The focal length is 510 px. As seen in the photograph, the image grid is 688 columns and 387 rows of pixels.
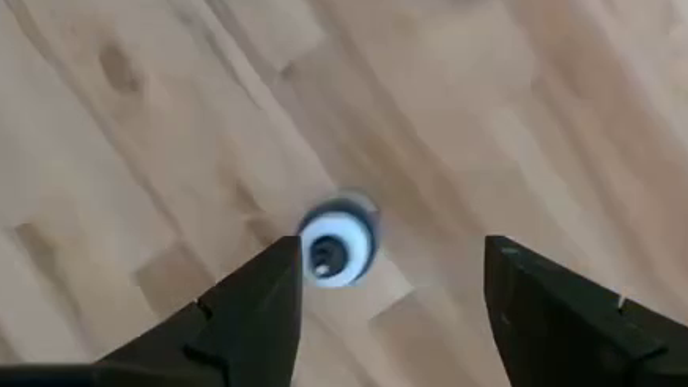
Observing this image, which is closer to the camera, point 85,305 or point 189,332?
point 189,332

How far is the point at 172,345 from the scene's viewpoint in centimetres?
6.3

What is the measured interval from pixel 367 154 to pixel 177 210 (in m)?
0.12

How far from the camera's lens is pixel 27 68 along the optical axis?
0.985 ft

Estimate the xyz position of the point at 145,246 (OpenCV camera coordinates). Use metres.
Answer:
(-0.116, 0.031, 0.303)

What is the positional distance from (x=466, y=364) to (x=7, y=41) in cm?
32.8

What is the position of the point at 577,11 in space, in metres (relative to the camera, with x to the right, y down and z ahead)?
(0.126, -0.098, 0.269)

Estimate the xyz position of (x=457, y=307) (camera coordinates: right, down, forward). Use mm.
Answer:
(64, 64, 289)

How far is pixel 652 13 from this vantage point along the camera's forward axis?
265 millimetres

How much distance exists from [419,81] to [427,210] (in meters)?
0.07

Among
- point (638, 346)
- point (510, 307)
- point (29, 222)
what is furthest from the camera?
point (29, 222)

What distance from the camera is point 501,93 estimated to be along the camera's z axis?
0.907 feet

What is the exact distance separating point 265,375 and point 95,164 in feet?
0.87

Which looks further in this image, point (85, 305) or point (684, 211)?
point (85, 305)

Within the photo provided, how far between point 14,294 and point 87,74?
0.462 feet

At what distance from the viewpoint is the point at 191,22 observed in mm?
288

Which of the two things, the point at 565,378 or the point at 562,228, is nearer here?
the point at 565,378

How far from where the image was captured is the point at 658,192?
0.899ft

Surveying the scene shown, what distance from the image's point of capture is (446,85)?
0.914 ft

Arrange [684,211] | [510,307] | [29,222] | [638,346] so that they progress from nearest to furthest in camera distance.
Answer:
[638,346]
[510,307]
[684,211]
[29,222]

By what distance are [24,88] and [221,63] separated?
0.12m

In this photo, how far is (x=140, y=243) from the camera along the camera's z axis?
0.993 feet

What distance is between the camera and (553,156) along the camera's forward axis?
0.909 ft
